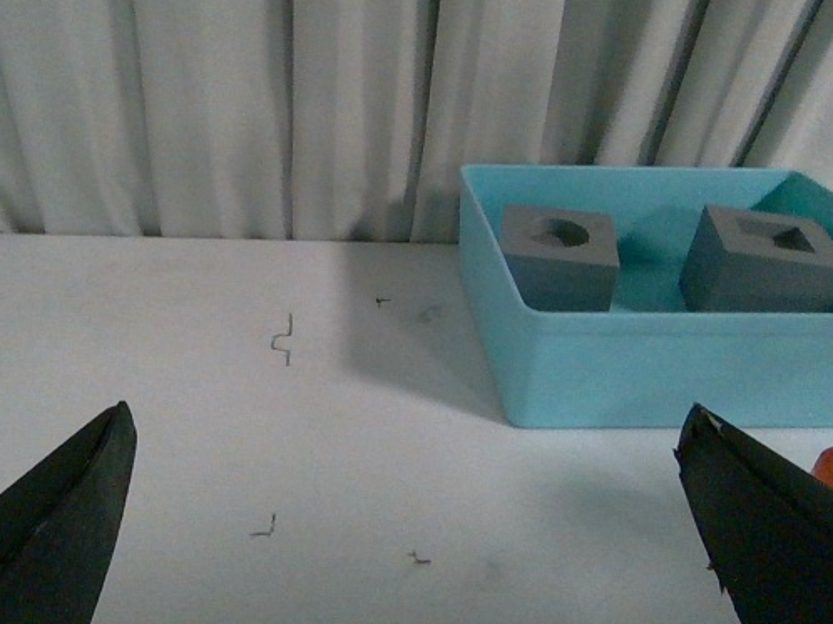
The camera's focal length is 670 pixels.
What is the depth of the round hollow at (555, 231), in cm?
51.1
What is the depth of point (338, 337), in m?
0.548
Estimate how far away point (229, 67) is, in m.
0.574
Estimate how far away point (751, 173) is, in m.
0.604
